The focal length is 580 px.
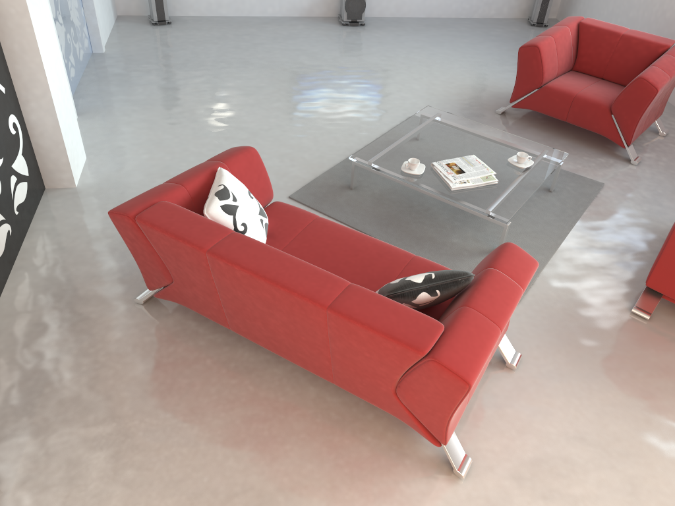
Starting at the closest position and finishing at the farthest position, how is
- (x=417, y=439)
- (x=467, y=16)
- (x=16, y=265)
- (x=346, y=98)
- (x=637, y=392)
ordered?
(x=417, y=439), (x=637, y=392), (x=16, y=265), (x=346, y=98), (x=467, y=16)

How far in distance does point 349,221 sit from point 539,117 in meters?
2.47

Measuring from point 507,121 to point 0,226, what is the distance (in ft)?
13.3

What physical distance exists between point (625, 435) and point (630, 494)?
0.99ft

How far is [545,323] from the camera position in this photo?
10.7 feet

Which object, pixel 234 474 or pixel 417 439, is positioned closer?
pixel 234 474

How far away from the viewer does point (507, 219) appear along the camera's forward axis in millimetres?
3506

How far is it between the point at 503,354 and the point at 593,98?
2.78 m

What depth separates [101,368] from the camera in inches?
112

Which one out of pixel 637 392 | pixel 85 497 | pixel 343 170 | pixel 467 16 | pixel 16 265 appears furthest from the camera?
pixel 467 16

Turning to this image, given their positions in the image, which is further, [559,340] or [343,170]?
[343,170]

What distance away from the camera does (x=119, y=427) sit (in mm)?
2594

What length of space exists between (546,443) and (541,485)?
0.73 feet

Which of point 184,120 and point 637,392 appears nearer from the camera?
point 637,392

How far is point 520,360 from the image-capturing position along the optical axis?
303 centimetres

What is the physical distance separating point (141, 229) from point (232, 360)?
0.79 meters

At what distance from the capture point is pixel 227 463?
2.49 meters

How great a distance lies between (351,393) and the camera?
281 centimetres

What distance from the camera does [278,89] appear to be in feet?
17.9

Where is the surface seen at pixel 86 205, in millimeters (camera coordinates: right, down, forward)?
(-1663, -317, 3876)

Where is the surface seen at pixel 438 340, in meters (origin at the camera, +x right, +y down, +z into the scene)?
(0.37, 0.32, 2.15)

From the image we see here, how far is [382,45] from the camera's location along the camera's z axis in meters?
6.53

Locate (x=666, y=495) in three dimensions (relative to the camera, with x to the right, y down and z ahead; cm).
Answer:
(140, 103, 249)
